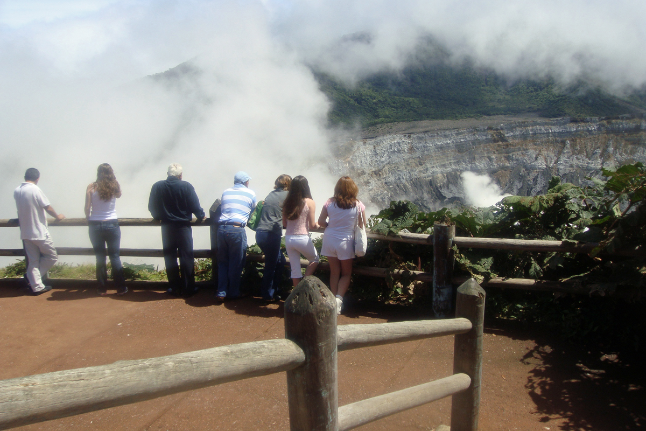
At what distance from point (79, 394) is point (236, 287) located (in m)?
4.54

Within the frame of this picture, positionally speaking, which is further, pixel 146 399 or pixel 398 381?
pixel 398 381

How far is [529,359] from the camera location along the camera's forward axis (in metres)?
4.27

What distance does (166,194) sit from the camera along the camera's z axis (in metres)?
5.68

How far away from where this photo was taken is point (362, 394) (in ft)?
11.9

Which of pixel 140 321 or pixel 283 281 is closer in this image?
pixel 140 321

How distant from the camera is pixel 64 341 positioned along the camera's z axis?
4.55m

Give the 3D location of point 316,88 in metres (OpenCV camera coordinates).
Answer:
(-1.14, -21.56, 75.00)

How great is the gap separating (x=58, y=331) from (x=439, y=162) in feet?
199

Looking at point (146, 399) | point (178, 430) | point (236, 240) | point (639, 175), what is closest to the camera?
point (146, 399)

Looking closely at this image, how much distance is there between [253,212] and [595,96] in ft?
231

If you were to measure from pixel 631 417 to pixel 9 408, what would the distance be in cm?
399

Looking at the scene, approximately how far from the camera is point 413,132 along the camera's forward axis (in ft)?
200

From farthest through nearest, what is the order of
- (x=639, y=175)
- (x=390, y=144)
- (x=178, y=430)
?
(x=390, y=144)
(x=639, y=175)
(x=178, y=430)

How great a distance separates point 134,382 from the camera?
132 centimetres

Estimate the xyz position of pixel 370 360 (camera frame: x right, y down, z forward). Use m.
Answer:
(0.45, 1.37, 4.19)

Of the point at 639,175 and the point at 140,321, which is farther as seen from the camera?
the point at 140,321

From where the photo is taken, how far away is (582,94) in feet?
205

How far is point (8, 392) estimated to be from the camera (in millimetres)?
1134

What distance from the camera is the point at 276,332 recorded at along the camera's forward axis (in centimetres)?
484

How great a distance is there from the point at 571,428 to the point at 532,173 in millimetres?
64685

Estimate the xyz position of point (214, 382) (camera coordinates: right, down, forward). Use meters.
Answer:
(-0.37, 0.56, 1.49)

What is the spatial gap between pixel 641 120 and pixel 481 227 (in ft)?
214
